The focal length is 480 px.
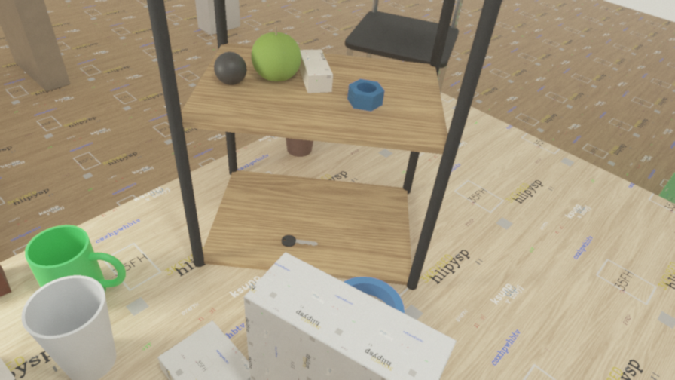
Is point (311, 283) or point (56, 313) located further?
point (56, 313)

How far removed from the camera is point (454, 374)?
59.0cm

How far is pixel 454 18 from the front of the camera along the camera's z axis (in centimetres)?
217.7

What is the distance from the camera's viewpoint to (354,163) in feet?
2.94

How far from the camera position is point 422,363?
0.38m

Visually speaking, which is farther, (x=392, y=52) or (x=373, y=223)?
(x=392, y=52)

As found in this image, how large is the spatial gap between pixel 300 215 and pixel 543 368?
0.40m

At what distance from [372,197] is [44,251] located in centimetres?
48.3

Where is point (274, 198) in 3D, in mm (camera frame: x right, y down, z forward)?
(-104, 14, 795)

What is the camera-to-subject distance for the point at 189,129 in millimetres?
2234

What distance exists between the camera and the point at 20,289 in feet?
2.08

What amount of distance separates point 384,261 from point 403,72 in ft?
0.89

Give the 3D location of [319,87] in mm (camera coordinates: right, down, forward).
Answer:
(-23, -127, 598)

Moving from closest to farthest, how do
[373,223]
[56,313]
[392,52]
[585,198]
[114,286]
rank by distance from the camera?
[56,313]
[114,286]
[373,223]
[585,198]
[392,52]

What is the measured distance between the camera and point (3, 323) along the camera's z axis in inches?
23.40

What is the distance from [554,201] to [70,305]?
76.6cm

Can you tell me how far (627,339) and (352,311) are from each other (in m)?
0.46

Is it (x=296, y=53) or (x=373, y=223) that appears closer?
(x=296, y=53)

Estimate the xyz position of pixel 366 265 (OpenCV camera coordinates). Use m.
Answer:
(0.042, 0.111, 0.701)

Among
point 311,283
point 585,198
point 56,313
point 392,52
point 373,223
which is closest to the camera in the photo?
point 311,283

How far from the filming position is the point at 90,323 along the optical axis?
0.48 metres

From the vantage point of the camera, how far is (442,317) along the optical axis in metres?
0.65

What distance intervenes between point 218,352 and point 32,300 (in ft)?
0.66
